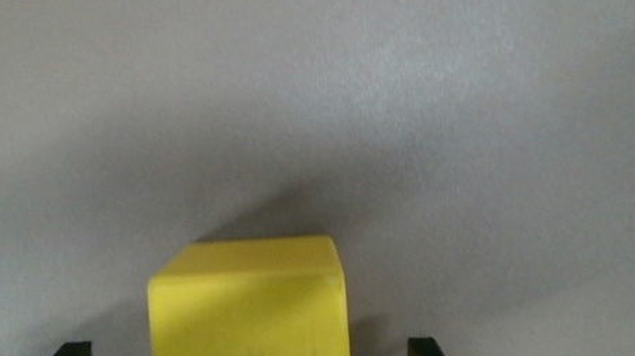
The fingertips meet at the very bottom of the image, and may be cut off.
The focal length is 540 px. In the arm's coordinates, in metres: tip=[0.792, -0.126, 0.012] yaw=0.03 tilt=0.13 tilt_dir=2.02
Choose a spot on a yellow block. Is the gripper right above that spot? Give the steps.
Yellow block: at (254, 353)
Where the gripper would land: (251, 349)
Offset right in the picture ≈ 0.003 m
Offset up in the picture ≈ 0.008 m
Picture right, in the arm's axes = (cos(yaw), sin(yaw)) = (cos(0.03), sin(0.03)) = (1.000, 0.030)
Picture up, in the arm's axes = (-sin(yaw), cos(yaw)) = (-0.030, 1.000)
Move = offset right × picture right + offset up × picture up = 0.003 × (1.000, 0.030) + 0.008 × (-0.030, 1.000) = (0.003, 0.008) m
New position = tip + move = (0.792, -0.126) + (0.003, 0.008) = (0.795, -0.118) m
Length of the move = √(0.003² + 0.008²) = 0.009 m
Lined up (within 0.02 m)? 0.009 < 0.02, so yes
